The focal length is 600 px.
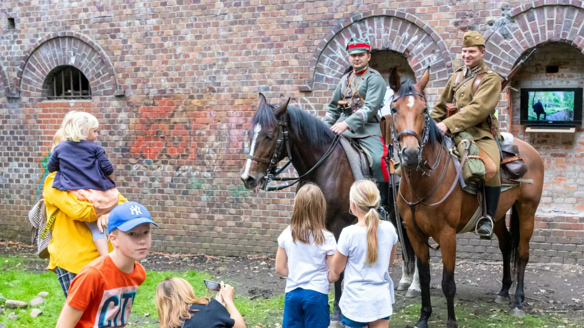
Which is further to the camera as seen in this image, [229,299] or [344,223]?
[344,223]

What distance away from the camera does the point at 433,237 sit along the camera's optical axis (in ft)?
17.8

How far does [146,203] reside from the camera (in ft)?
32.6

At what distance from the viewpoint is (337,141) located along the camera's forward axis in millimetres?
5844

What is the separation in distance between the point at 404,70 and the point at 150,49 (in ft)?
13.3

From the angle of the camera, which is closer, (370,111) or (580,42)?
(370,111)

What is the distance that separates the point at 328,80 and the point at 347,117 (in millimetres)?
2790

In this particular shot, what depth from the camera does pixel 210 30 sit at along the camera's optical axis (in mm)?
9335

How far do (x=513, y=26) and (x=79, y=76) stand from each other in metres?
7.12

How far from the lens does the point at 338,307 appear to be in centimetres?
574

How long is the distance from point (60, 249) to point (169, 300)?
174cm

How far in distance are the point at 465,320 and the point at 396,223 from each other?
3.74 ft

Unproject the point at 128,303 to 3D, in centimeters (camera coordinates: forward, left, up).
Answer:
(317, 83, -71)

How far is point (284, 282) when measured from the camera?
7710 mm

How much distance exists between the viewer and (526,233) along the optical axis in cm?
631

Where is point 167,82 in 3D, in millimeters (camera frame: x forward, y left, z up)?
(9670, 1966, 1288)

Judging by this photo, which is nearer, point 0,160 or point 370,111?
point 370,111

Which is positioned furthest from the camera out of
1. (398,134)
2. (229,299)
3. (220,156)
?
(220,156)

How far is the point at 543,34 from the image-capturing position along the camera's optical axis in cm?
745

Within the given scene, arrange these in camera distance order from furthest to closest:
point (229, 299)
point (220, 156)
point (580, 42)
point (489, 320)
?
point (220, 156) → point (580, 42) → point (489, 320) → point (229, 299)

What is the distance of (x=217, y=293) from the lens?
10.5ft

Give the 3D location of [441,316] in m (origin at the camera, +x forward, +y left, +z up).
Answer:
(6.04, -1.50, -1.53)

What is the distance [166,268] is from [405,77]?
447 centimetres
